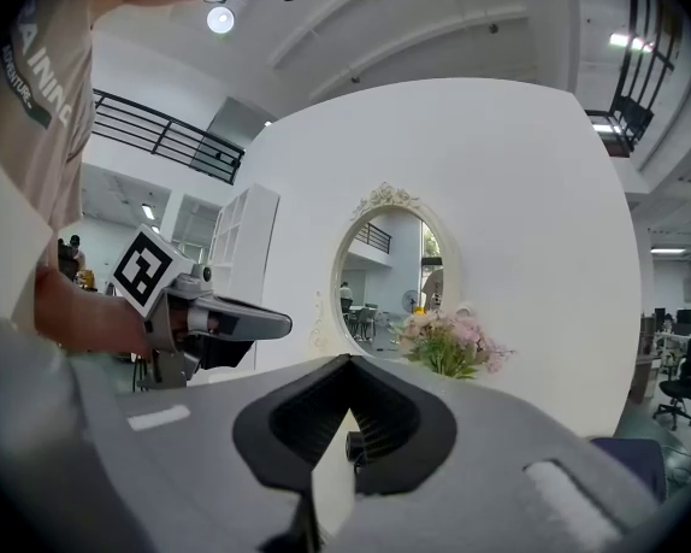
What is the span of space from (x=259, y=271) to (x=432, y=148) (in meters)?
1.275

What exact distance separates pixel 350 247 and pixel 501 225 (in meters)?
0.555

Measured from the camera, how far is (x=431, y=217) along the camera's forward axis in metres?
0.518

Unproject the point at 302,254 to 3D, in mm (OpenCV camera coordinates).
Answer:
(-237, -119, 988)

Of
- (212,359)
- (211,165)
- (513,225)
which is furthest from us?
(211,165)

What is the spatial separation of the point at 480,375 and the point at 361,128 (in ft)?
3.985

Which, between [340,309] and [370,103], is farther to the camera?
[370,103]

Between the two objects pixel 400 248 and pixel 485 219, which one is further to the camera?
pixel 400 248

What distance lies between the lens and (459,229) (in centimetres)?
47.9

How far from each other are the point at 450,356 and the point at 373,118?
113.3cm

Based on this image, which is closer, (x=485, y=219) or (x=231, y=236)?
(x=485, y=219)

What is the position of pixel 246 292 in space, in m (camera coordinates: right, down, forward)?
(-0.696, 0.113, 1.192)

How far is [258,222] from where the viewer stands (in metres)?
1.239

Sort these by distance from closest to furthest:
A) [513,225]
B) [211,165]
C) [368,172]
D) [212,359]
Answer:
[212,359]
[513,225]
[368,172]
[211,165]

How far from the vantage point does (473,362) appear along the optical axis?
0.328 metres

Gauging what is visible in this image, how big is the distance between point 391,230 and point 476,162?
0.381 meters

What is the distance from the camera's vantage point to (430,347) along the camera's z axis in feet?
1.216

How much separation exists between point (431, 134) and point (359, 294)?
71.0cm

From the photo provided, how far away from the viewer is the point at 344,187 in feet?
2.766

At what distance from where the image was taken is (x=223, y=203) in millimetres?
2740

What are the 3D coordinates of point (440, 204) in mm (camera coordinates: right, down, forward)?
(307, -234, 525)

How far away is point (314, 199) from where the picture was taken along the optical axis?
39.25 inches

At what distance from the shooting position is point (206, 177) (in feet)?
8.079
